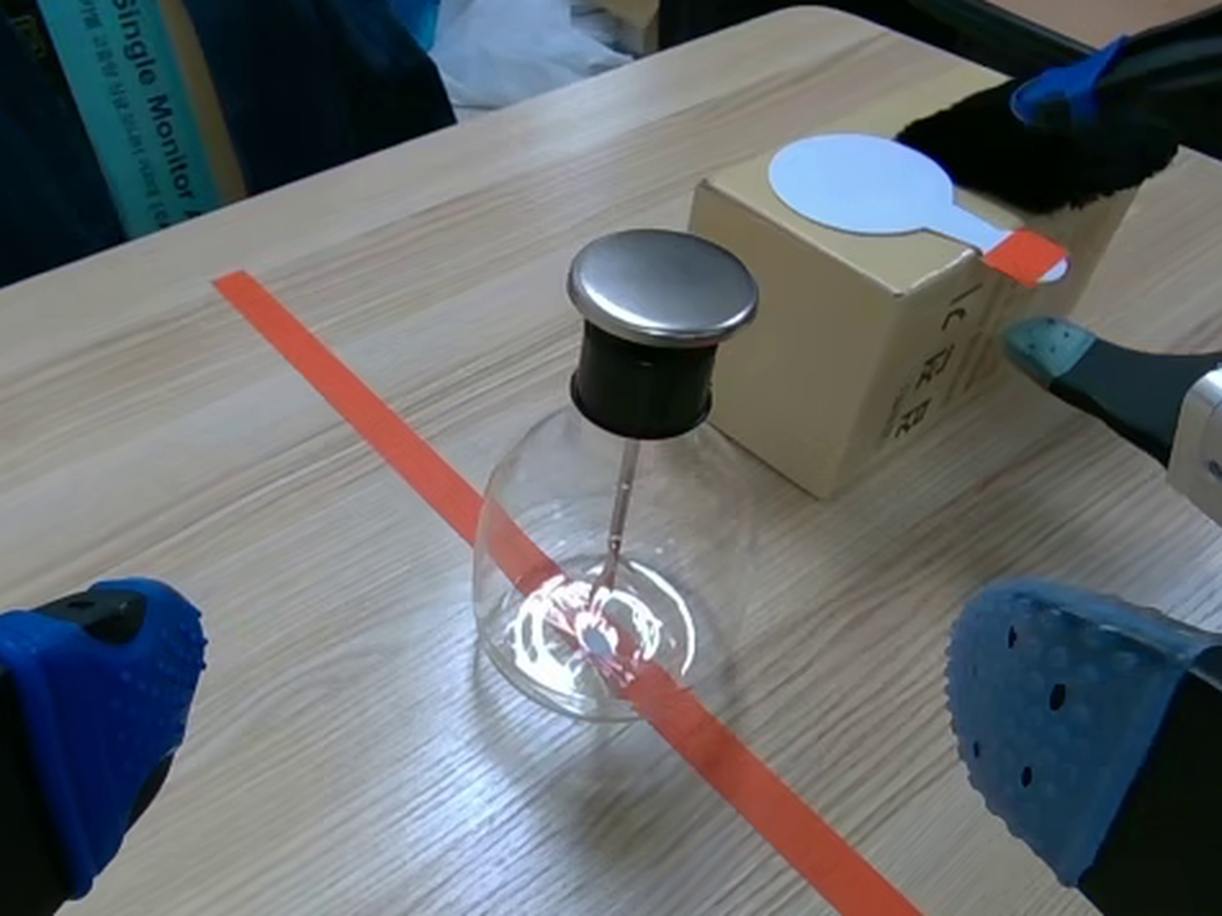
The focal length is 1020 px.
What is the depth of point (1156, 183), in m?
0.58
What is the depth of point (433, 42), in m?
2.21
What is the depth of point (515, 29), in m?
2.20
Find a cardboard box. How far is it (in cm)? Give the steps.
Position in the image: (96, 9)
Endpoints: (70, 102), (194, 33)
Size in pixels = sqrt((194 - 70)^2 + (102 - 33)^2) = 142 px
Actual size ≈ 7.9 cm
Distance from the camera = focal length * actual size / size in pixels = 1020 * 7.9 / 142 = 56.7 cm
